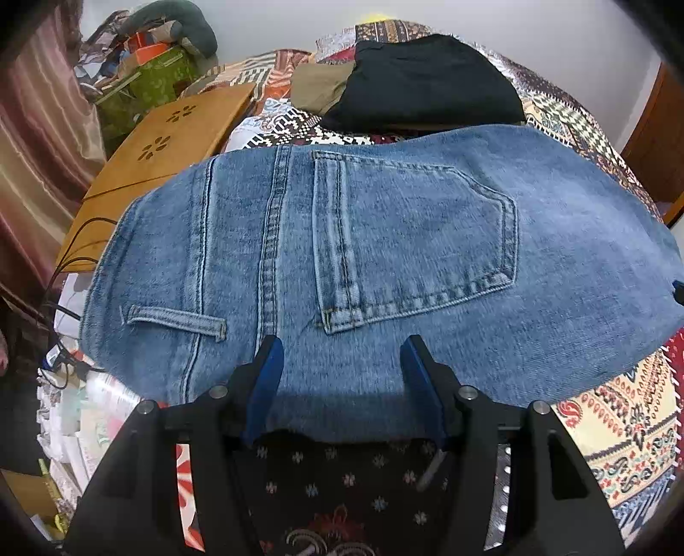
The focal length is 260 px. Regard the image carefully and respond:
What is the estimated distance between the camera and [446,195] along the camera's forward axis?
0.151 m

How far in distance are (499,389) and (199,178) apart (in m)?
0.217

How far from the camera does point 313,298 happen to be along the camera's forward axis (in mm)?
122

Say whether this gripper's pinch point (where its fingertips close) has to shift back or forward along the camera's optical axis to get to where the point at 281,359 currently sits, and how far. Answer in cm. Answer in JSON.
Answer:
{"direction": "back", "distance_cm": 2.6}

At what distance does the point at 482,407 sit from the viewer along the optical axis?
6.4 centimetres

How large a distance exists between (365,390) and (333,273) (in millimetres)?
56

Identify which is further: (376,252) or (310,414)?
(376,252)

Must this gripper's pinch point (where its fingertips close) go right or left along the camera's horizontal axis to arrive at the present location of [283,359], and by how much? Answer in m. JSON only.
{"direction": "left", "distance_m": 0.025}

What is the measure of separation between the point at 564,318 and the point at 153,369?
0.210 m

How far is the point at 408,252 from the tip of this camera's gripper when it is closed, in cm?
5.8

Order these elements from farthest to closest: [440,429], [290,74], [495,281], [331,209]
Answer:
1. [290,74]
2. [331,209]
3. [495,281]
4. [440,429]

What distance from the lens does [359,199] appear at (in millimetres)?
149

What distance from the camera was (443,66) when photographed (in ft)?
0.836

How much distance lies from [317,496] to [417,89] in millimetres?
374

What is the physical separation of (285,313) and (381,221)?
70mm

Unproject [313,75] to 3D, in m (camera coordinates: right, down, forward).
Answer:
(-0.048, -0.325, 0.332)

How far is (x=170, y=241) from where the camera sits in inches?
5.29

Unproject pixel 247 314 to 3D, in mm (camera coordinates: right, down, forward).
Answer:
(-45, 18, 118)

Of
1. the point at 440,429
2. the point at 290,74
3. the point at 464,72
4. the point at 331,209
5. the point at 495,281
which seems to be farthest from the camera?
the point at 290,74

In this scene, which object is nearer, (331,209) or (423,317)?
(423,317)

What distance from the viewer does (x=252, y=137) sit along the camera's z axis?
0.228 m

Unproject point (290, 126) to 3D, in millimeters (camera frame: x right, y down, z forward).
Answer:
(-61, -171, 261)

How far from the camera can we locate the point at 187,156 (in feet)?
1.122

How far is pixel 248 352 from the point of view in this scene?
0.112 meters

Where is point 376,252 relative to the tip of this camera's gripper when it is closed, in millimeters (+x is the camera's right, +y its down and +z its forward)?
(17, -47, 1)

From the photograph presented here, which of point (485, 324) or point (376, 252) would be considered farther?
point (376, 252)

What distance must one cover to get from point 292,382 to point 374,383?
0.118ft
